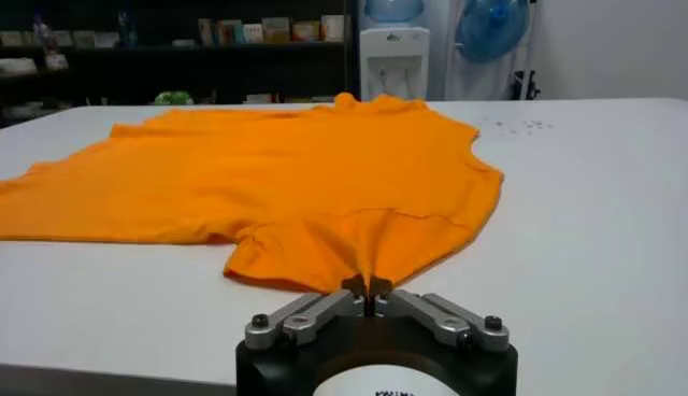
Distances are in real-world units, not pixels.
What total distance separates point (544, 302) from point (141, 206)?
35.0cm

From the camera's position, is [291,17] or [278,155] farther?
[291,17]

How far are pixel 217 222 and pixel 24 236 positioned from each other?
0.17 m

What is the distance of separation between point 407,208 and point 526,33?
1.50m

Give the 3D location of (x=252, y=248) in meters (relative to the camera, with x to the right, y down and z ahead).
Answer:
(-0.071, 0.034, 0.262)

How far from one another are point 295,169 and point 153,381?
26.8 centimetres

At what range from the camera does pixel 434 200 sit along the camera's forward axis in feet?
1.08

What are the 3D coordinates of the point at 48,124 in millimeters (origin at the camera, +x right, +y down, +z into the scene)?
(-557, -145, 657)

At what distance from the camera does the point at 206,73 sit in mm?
2050

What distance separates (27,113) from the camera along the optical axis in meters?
2.15

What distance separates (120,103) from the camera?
6.876ft

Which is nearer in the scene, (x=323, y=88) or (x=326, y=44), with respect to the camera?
(x=326, y=44)

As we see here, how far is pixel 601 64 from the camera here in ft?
5.75

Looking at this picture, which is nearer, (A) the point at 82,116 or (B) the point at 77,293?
(B) the point at 77,293

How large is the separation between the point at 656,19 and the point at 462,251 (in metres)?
2.11

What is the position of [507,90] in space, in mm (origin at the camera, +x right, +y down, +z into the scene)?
(837, -580, 1853)

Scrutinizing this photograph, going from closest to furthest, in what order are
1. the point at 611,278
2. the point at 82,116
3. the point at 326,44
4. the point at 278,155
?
the point at 611,278 → the point at 278,155 → the point at 82,116 → the point at 326,44

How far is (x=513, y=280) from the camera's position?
23.4 centimetres

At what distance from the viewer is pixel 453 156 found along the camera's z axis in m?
0.42

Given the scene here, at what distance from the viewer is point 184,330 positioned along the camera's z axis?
0.21 m

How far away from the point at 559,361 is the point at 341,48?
1928mm

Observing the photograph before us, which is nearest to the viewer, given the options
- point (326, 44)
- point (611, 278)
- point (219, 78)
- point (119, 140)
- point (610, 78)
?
point (611, 278)

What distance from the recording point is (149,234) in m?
0.30
